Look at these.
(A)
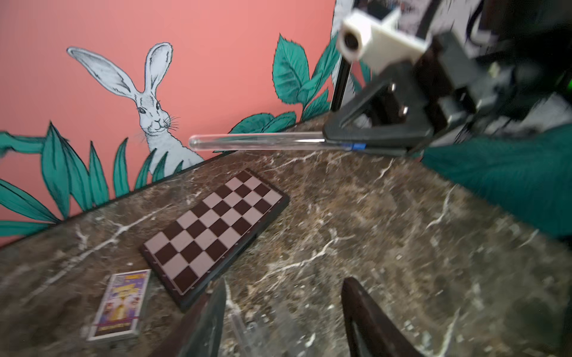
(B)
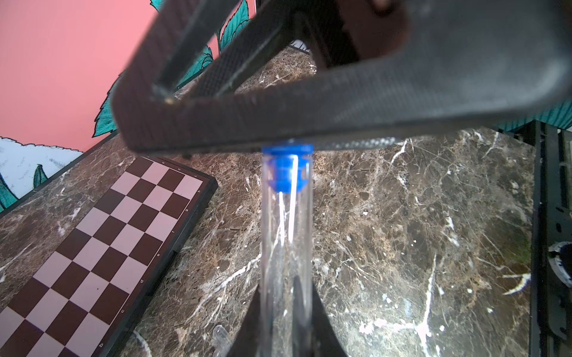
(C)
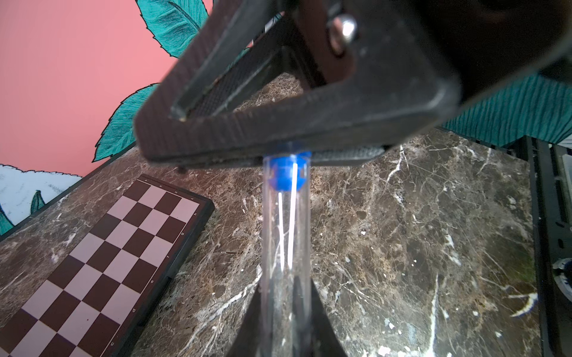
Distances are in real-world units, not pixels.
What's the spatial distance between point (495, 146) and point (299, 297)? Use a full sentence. The segment joining point (495, 146) and point (299, 297) has a length of 0.621 m.
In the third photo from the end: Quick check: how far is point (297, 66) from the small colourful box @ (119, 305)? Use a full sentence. The direct distance between point (297, 66) and the small colourful box @ (119, 305) works out to 0.700 m.
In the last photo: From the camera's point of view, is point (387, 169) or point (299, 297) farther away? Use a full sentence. Of point (299, 297) and point (387, 169), the camera is farther from point (387, 169).
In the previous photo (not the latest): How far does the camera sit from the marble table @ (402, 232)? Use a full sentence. The marble table @ (402, 232) appears at a camera distance of 0.317 m.
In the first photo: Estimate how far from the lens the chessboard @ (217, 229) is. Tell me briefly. The chessboard @ (217, 229) sits 0.404 m from the camera.
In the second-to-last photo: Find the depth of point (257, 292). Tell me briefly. Looking through the camera, point (257, 292) is about 0.068 m away.
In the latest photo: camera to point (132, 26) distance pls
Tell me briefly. The distance from the camera to point (132, 26) is 0.387 m.
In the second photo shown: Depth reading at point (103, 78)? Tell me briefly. Measured from the camera, point (103, 78) is 0.385 m away.
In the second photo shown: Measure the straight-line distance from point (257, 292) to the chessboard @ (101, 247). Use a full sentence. The direct distance between point (257, 292) and the chessboard @ (101, 247) works out to 0.315 m.
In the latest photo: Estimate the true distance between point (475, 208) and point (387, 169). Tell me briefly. Going straight from point (475, 208) to point (387, 169) covers 0.152 m.
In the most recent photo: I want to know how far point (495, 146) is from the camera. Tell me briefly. Point (495, 146) appears at a camera distance of 0.451 m.
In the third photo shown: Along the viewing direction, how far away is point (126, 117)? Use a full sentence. From where the picture was taken, point (126, 117) is about 0.440 m away.
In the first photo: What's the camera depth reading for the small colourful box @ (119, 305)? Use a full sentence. The distance between the lens and the small colourful box @ (119, 305) is 0.314 m.
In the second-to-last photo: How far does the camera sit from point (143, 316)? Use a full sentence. Relative to the camera, point (143, 316) sits at a depth of 0.258 m.
